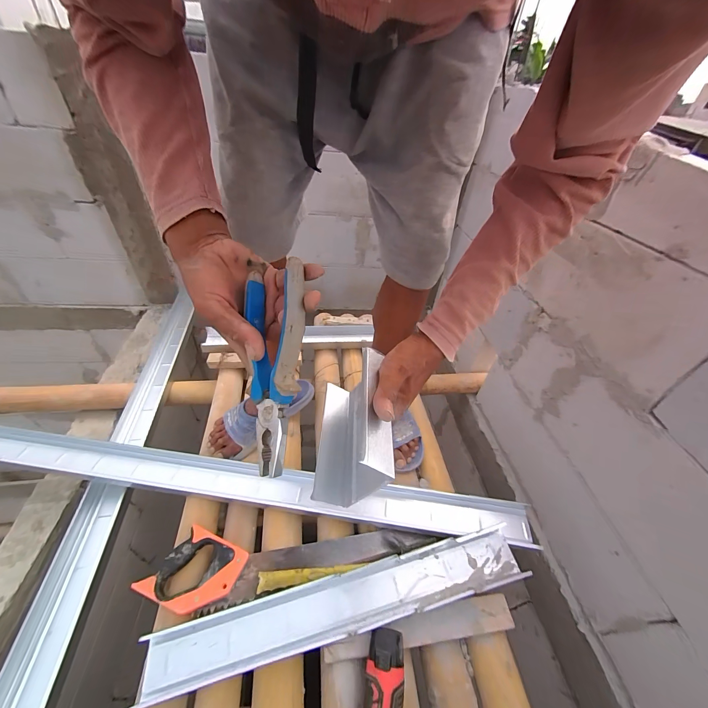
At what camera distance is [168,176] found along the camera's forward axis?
0.950 feet

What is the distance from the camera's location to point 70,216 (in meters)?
1.000

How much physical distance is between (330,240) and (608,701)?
135.2cm

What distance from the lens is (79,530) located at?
591mm

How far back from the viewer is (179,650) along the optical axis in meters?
0.454

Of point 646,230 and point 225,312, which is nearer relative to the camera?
point 225,312

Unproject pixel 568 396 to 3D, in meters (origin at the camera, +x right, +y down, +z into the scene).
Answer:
(0.463, 0.091, 0.654)

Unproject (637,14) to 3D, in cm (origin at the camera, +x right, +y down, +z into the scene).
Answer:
(15.5, -18.5, 16.5)

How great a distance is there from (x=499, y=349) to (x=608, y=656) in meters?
0.666

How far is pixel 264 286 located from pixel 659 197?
635mm

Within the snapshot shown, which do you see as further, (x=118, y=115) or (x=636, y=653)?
(x=636, y=653)

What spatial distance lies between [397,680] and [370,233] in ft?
3.860

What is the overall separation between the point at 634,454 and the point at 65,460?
3.591 ft

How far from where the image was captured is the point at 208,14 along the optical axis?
332 millimetres

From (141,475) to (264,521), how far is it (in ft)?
0.905

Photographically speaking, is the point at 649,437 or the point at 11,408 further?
the point at 11,408

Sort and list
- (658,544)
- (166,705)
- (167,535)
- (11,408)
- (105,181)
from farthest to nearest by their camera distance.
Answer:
(167,535)
(105,181)
(11,408)
(658,544)
(166,705)

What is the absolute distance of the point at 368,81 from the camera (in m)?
0.388

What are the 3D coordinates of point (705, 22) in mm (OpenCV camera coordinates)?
(173, -164, 149)

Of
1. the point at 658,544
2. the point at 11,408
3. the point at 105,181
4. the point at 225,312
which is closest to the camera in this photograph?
the point at 225,312

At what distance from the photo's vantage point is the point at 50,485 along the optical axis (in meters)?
0.708

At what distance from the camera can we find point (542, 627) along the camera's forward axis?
0.703 m

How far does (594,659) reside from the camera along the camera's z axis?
0.580 metres
